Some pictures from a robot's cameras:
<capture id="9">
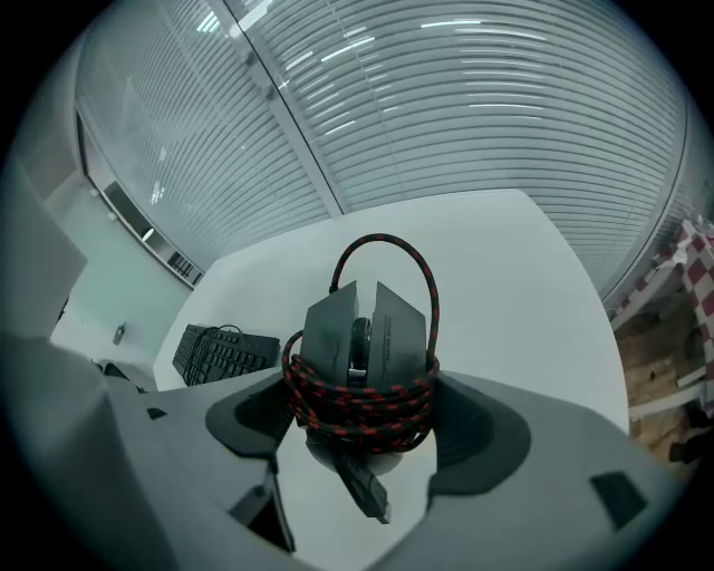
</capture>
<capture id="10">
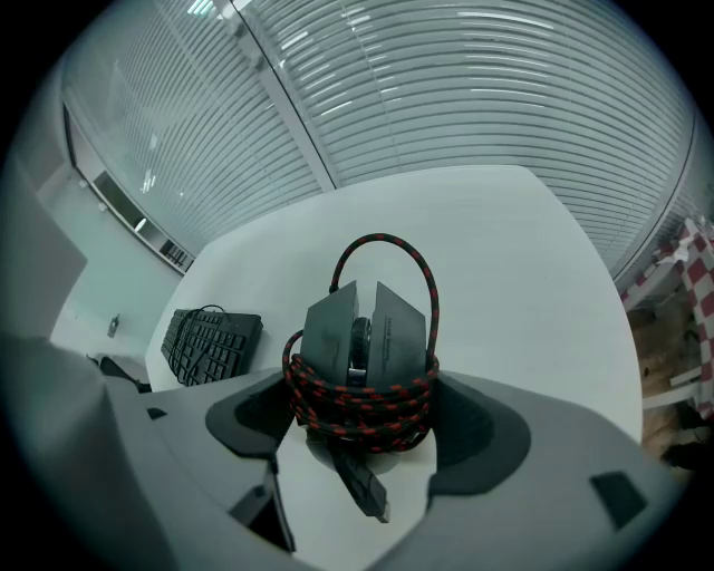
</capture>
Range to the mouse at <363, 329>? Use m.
0.099 m
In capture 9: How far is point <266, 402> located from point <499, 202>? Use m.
0.423 m
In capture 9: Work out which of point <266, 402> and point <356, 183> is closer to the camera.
Point <266, 402>
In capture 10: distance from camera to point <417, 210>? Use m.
0.231 m
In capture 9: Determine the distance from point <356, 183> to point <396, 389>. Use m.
0.433 m
